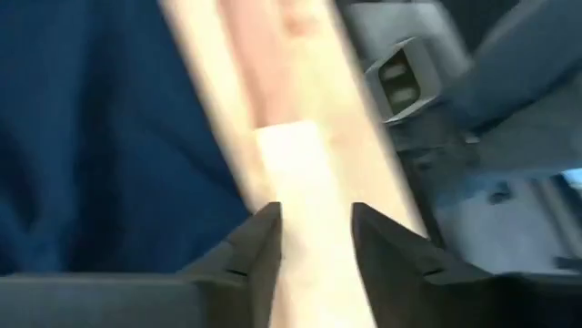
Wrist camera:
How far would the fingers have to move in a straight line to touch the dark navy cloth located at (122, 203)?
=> about 4.3 in
